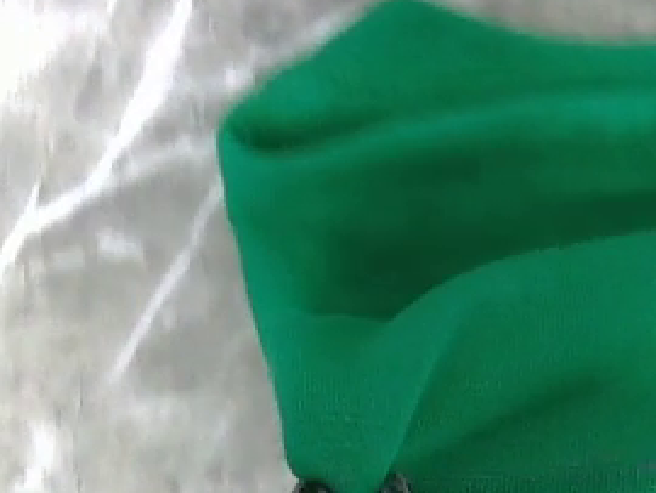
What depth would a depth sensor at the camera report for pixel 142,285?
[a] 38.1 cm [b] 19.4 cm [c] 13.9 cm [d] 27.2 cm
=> b
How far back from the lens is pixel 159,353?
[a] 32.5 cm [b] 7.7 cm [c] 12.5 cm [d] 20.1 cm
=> d
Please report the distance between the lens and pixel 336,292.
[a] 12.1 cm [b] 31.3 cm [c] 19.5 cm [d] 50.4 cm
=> c
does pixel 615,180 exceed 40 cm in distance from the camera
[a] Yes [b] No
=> b
